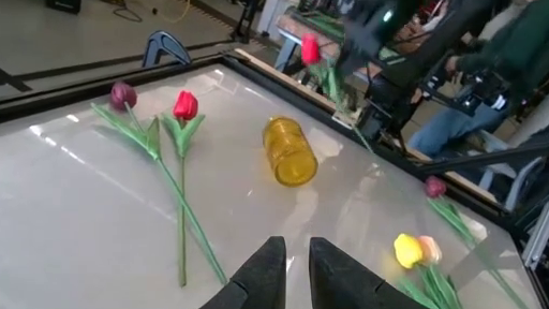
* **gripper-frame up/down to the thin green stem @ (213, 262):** 4.8 inches down.
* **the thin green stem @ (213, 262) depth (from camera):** 13.4 inches.
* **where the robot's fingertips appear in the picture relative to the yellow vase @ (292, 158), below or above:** Below.
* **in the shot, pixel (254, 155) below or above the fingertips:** Above.
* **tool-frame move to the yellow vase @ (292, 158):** 0.8 inches right; 2.3 inches down; 14.4 inches forward.
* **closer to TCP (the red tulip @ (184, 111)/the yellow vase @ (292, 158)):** The yellow vase.
